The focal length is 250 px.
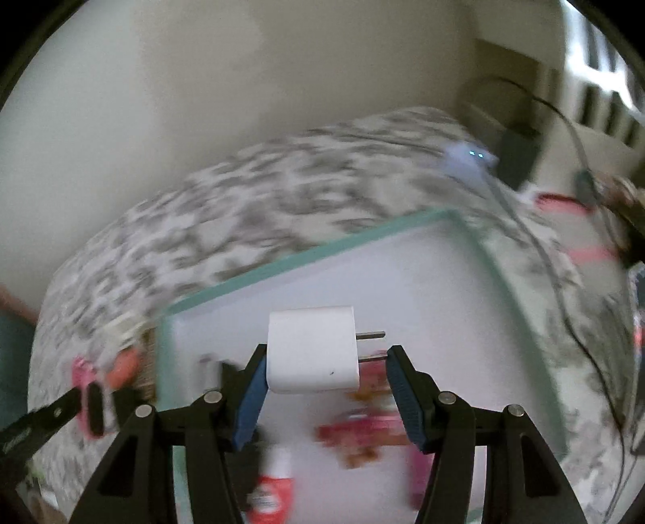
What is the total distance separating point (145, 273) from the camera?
284 mm

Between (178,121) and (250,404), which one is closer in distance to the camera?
(250,404)

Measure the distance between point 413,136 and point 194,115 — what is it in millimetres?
389

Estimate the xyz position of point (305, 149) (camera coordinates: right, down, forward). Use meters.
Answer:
(-0.033, -0.202, 0.333)

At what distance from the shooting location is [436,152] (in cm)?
27.8

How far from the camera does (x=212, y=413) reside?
66 millimetres

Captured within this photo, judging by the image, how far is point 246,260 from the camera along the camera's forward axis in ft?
0.817

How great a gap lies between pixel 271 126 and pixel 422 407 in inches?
19.08

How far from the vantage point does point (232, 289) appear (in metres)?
0.209

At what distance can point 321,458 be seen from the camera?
0.478 ft

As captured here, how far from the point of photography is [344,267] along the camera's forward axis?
0.709ft

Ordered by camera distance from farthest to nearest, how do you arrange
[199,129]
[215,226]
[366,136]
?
[199,129]
[366,136]
[215,226]

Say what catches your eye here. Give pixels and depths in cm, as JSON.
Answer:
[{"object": "white charger", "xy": [312, 355], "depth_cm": 10.5}]

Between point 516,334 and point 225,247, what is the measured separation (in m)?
0.297

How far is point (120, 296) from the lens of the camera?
0.280 meters

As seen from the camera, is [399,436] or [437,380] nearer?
[399,436]

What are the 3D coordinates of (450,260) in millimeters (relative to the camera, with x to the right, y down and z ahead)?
(108, -21, 198)

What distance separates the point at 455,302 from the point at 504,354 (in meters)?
0.060
